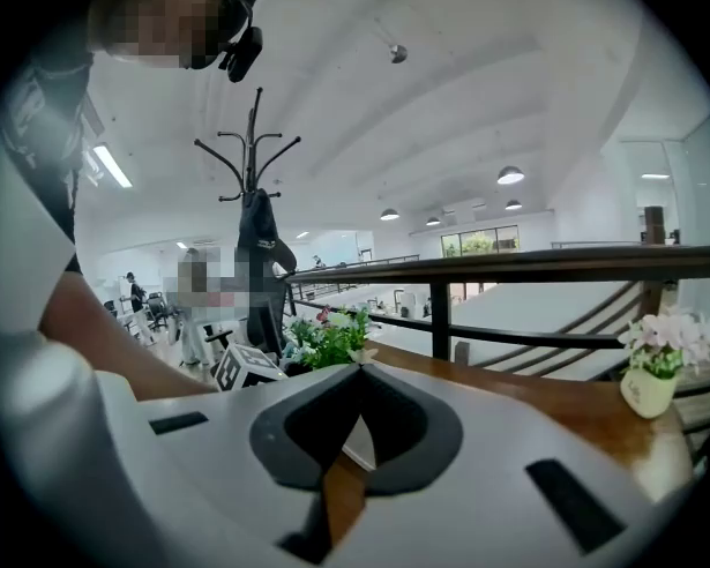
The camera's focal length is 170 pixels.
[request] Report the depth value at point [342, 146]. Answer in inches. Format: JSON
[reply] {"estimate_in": 121.3}
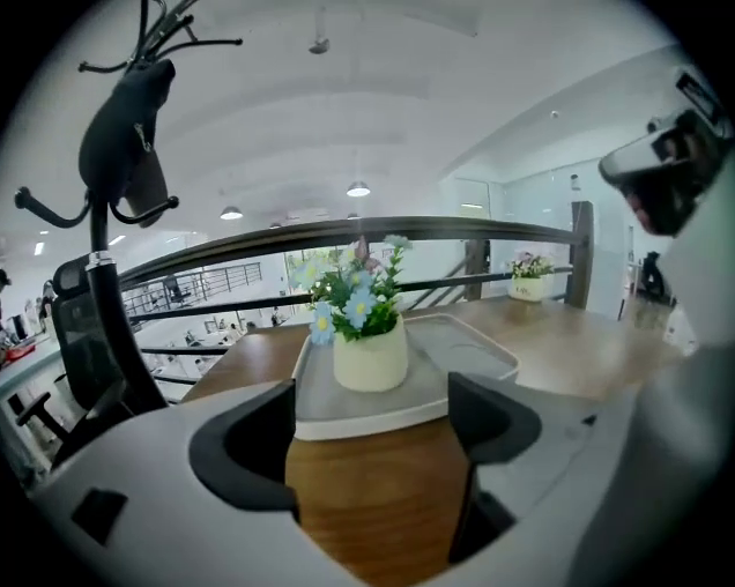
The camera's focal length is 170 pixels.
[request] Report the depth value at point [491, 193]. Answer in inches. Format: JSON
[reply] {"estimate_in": 116.3}
